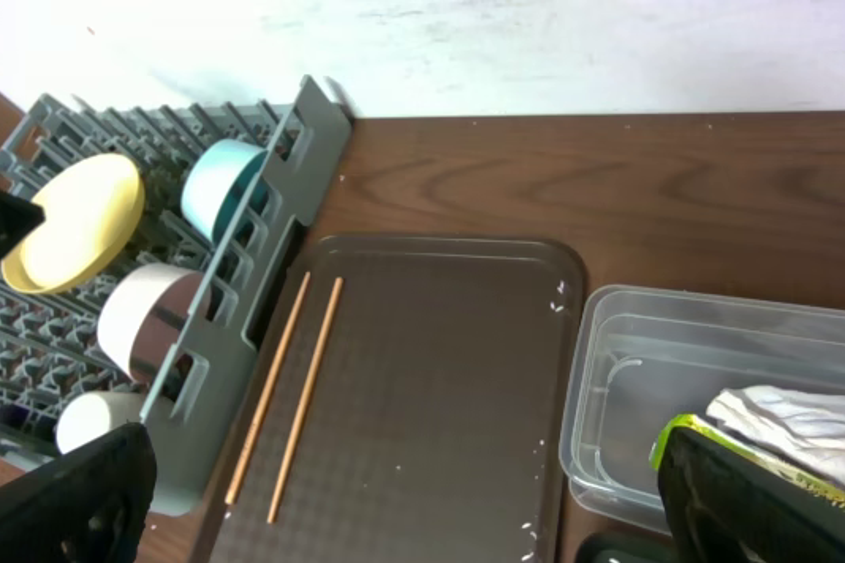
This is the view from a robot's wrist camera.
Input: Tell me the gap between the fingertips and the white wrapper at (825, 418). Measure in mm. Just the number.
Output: 368
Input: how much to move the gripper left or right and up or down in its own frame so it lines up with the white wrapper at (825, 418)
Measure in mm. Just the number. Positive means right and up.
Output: 276, -147
